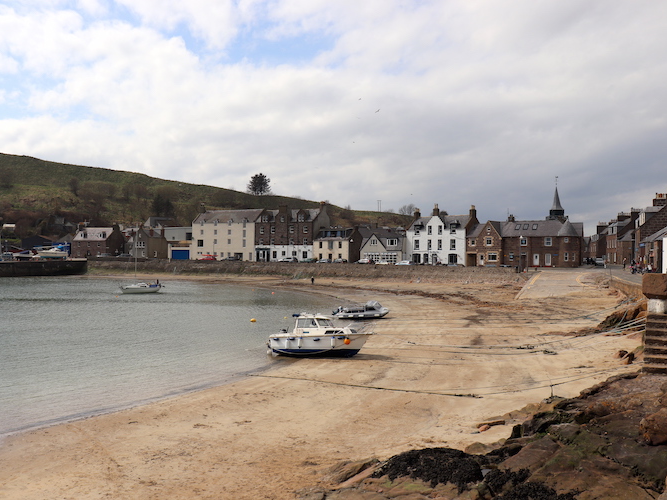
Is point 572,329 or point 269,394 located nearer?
point 269,394

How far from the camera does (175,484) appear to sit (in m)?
11.4

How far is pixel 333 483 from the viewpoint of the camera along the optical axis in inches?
392

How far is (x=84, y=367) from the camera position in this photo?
2482 centimetres

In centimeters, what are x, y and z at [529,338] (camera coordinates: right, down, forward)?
(1050, 475, 2721)

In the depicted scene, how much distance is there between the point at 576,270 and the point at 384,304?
35.5 m

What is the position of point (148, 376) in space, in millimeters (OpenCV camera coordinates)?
(-8087, 5548, 22754)

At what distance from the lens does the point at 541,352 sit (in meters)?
22.9

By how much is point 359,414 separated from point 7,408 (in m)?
12.3

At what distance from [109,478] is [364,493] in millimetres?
6688

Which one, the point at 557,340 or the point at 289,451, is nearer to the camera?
the point at 289,451

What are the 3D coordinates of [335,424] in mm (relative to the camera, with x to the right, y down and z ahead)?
(63, 5086, 14963)

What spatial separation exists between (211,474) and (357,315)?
2885 cm

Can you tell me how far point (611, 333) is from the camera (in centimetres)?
2403

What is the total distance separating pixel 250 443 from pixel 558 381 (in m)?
10.6

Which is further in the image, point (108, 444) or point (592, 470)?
point (108, 444)

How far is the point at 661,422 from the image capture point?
25.4 ft

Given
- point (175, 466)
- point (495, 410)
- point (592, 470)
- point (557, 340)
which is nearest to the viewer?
point (592, 470)

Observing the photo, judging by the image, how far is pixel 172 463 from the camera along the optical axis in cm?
1260

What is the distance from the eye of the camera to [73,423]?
16.2 m

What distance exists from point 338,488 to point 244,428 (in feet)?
20.6

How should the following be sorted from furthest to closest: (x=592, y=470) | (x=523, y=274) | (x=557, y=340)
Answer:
(x=523, y=274), (x=557, y=340), (x=592, y=470)

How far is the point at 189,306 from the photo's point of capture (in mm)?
53726
